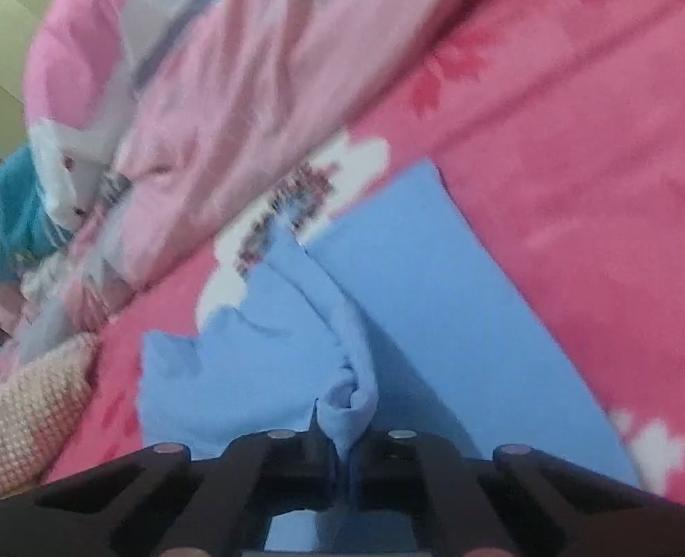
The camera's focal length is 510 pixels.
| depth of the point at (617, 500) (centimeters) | 7 |
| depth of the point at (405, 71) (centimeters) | 47 |
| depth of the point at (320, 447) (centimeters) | 10 |
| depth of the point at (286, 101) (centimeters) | 52 |
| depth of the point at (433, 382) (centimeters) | 20 |
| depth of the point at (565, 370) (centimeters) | 16 |
